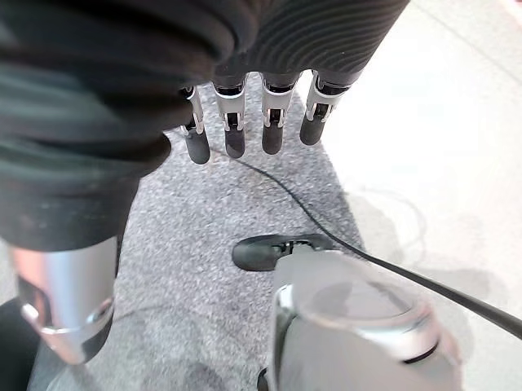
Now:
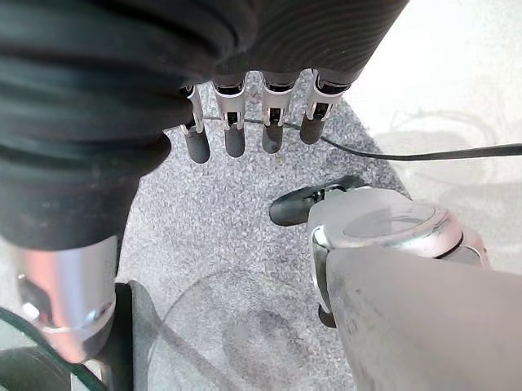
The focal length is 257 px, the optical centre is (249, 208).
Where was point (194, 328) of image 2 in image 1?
[111, 367]
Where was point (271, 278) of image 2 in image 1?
[215, 326]
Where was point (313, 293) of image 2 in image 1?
[257, 352]
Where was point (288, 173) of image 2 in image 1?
[262, 215]
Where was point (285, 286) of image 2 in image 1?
[229, 338]
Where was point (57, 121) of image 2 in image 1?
on the gripper
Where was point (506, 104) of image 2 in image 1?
[471, 204]
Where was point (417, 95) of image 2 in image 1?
[395, 176]
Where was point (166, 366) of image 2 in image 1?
out of view
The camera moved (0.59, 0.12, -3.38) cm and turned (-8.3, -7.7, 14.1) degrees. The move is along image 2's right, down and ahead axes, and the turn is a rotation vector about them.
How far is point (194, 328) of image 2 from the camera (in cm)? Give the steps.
In image 1: (111, 367)
Lens distortion: small
Corrected for the turn = (111, 367) rotated by (8.3, 7.7, -14.1) degrees = (194, 334)
Parallax in y = 334 - 328 = 6 px, too small to triangulate
Estimated depth ~ 69.4 cm
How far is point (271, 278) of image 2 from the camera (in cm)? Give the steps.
In image 1: (215, 326)
Lens distortion: small
Corrected for the turn = (215, 326) rotated by (8.3, 7.7, -14.1) degrees = (274, 284)
Parallax in y = 284 - 278 = 6 px, too small to triangulate
Estimated depth ~ 61.3 cm
